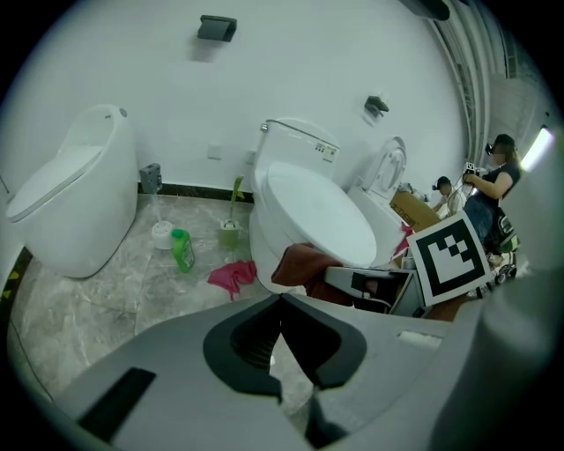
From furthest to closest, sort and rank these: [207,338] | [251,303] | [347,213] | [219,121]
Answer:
[219,121] > [347,213] > [251,303] > [207,338]

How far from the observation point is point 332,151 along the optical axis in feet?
1.928

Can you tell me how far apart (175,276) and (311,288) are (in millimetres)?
573

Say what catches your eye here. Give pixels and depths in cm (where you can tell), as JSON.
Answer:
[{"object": "pale green brush holder", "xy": [230, 232], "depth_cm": 63.7}, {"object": "crumpled pink rag", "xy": [232, 275], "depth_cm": 54.5}, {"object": "grey marbled floor", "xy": [106, 296]}, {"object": "green plastic bottle", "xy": [182, 248], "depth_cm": 41.5}]

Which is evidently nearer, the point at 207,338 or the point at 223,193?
the point at 207,338

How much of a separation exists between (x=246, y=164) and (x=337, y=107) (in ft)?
2.476

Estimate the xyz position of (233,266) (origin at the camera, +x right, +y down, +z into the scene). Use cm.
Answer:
(-21.8, 19.0, 58.0)

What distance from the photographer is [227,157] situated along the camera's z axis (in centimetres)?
77.8

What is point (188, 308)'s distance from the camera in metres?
0.392

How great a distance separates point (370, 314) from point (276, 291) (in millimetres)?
565

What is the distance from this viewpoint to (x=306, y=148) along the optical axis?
0.565 m

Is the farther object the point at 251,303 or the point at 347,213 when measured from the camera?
the point at 347,213

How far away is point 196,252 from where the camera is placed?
58.3 cm

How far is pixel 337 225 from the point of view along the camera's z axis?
0.297 m

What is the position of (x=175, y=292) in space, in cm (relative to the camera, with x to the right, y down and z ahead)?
(-41.9, 26.6, 41.4)

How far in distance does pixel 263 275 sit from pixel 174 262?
0.412m

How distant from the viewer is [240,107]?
0.599 m

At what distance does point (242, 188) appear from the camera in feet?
3.159
